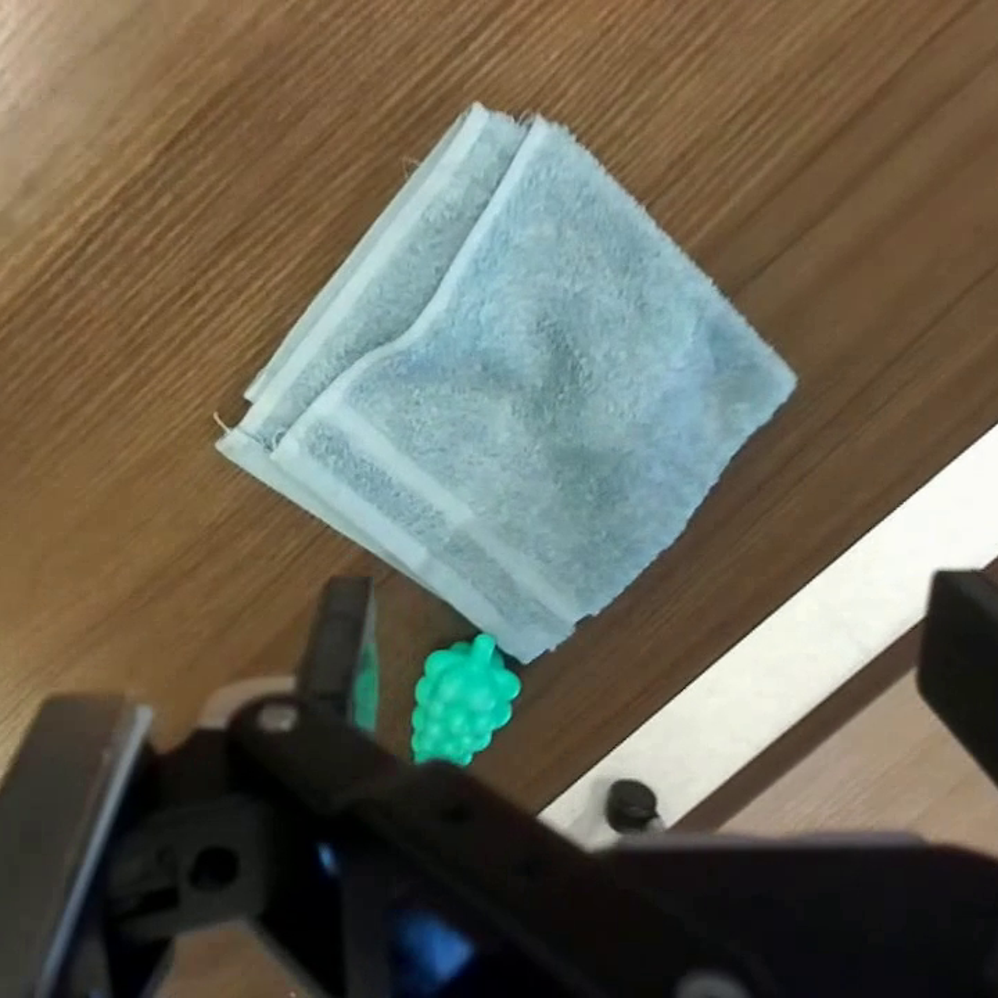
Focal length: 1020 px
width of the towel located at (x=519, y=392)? The width across the towel located at (x=519, y=392) works out to 7.3 inches.
